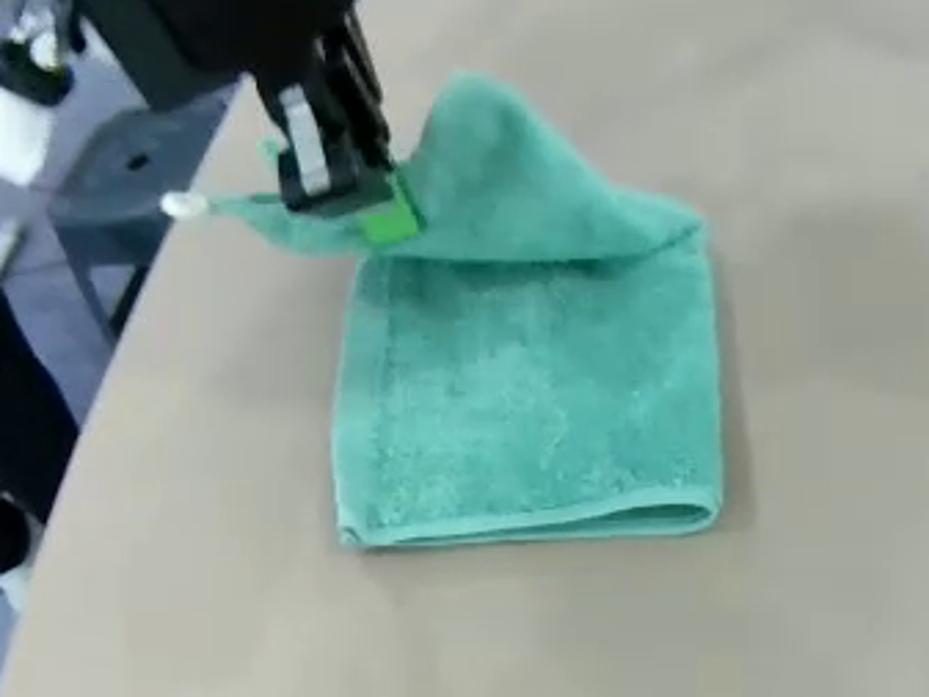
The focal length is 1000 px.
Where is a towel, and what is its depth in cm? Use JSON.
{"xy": [530, 384], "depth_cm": 44.6}
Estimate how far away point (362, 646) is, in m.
0.401
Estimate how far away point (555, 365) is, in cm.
45.0
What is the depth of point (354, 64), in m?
0.330
